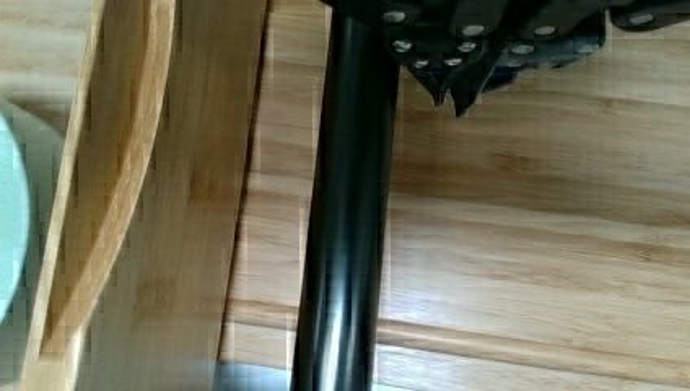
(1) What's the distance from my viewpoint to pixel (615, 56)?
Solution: Roughly 212 mm.
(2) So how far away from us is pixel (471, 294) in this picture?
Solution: 203 mm or so.
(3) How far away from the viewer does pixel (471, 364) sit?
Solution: The camera is 199 mm from pixel (471, 364).
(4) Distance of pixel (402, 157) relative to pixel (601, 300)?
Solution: roughly 97 mm
